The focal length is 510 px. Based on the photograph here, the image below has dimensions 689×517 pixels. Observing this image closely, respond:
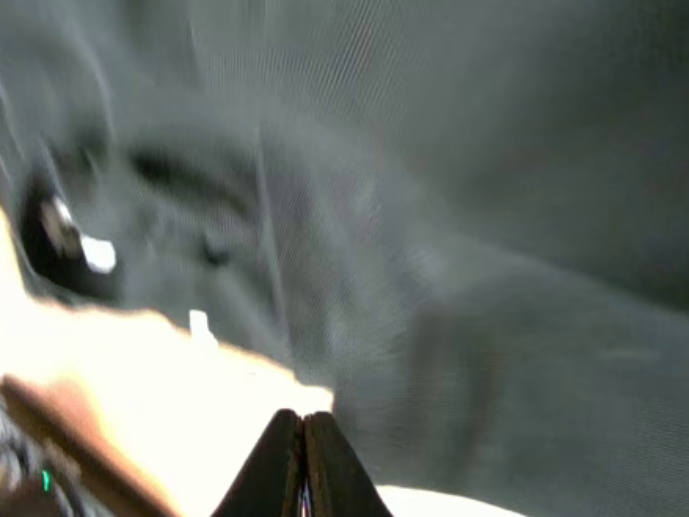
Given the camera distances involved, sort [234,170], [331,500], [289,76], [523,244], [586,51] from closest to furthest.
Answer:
[331,500]
[586,51]
[523,244]
[289,76]
[234,170]

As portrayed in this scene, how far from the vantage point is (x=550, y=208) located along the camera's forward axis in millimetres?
137

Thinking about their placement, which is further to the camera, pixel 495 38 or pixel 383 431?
pixel 383 431

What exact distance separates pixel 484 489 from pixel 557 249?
0.092 metres

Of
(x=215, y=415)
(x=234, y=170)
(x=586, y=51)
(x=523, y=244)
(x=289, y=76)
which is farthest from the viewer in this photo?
(x=215, y=415)

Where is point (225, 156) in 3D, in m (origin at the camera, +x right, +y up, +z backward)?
(-0.047, 0.040, -0.198)

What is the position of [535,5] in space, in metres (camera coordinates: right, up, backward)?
(0.046, 0.061, -0.125)

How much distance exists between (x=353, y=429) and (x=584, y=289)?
0.353 feet

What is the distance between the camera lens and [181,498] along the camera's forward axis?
0.315m

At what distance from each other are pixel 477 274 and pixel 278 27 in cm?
10.4

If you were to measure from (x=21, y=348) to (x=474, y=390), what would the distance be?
0.386 m

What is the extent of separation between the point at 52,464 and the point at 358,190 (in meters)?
0.348

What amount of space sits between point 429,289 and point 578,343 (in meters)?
0.045

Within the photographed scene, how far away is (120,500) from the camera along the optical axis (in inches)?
13.68

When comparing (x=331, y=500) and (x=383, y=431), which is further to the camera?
(x=383, y=431)

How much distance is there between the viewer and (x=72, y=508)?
1.180 feet

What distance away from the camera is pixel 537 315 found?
148mm

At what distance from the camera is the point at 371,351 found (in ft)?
0.620

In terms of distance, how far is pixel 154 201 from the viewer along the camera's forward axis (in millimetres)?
224

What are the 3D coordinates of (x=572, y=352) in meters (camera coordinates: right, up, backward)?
(0.062, -0.026, -0.146)

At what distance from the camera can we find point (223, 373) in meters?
0.246

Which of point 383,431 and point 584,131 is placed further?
point 383,431

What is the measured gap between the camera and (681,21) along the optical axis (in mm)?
111
